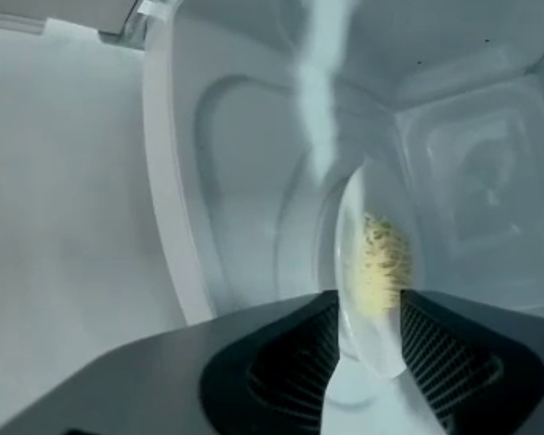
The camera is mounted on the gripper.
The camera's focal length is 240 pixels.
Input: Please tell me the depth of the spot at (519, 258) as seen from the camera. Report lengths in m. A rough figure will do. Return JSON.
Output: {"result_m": 0.17}
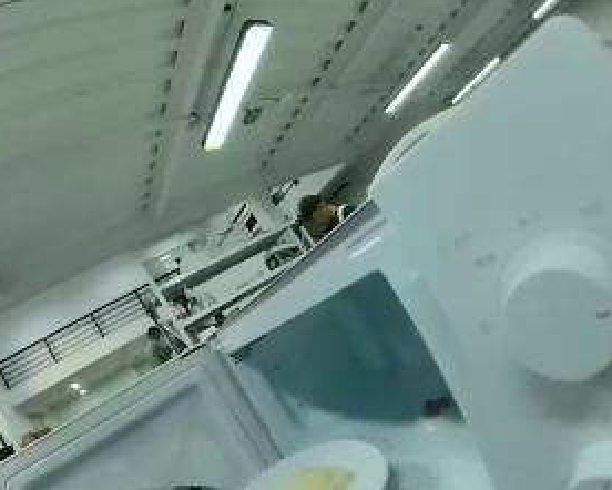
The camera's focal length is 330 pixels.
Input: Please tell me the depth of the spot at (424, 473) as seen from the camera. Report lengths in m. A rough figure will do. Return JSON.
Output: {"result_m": 0.26}
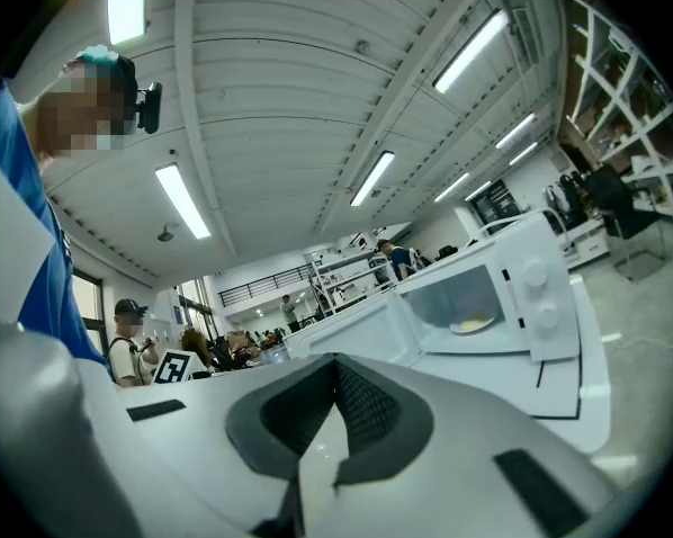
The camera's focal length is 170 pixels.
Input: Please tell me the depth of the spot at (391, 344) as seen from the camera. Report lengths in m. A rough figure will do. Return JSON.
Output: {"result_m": 0.46}
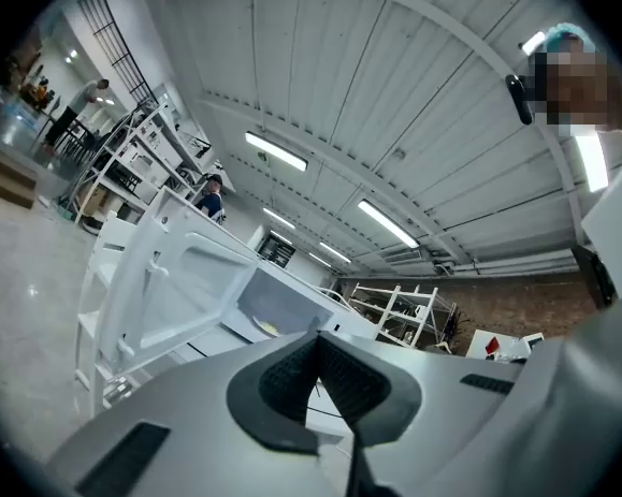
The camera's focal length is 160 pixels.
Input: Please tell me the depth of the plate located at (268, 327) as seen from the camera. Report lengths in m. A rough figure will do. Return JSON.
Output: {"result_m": 0.51}
